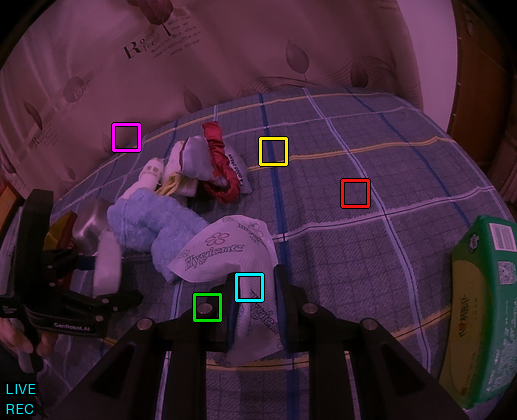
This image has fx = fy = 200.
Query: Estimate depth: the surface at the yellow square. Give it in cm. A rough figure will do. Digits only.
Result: 27
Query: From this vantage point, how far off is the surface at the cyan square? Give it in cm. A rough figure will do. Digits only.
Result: 10
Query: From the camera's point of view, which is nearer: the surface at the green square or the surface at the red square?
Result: surface at the green square
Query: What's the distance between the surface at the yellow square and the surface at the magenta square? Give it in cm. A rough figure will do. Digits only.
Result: 44
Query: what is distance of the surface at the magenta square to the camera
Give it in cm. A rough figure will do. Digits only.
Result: 43
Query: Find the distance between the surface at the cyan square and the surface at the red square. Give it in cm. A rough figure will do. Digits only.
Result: 15
